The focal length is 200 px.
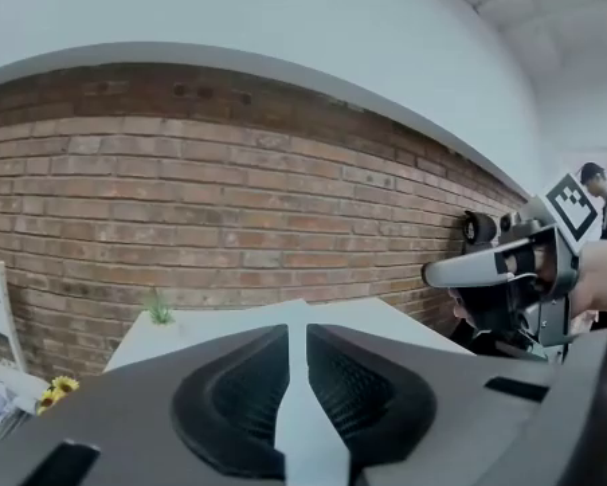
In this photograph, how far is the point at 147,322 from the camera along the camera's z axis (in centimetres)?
41.8

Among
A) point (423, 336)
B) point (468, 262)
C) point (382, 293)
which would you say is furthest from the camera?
point (382, 293)

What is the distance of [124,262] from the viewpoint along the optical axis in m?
0.451

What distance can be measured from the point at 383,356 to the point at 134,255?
625mm

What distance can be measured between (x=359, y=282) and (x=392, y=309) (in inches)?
6.10

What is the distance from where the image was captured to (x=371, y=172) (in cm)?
67.6

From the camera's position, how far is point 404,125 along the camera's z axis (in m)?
0.698

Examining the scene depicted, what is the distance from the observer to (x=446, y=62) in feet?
1.834

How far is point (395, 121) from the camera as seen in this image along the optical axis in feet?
2.227

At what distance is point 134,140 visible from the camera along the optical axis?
0.405 metres

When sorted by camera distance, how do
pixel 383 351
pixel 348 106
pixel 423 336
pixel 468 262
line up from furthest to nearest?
pixel 348 106 > pixel 423 336 > pixel 468 262 > pixel 383 351

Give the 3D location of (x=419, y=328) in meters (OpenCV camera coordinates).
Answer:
(0.356, 0.268, 0.558)

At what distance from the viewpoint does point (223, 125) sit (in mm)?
484

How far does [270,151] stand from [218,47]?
0.990ft

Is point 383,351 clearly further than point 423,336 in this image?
No

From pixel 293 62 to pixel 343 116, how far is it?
26.9 centimetres

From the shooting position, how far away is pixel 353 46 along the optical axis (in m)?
0.423

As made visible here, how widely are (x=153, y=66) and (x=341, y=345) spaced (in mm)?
758

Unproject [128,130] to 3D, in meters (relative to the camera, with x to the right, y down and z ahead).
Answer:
(-0.474, -0.294, 0.392)

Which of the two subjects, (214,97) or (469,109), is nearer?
(214,97)

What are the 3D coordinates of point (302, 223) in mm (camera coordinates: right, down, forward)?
(-2, -60, 618)

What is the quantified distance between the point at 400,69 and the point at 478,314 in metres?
0.730

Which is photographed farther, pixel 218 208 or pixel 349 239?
pixel 349 239
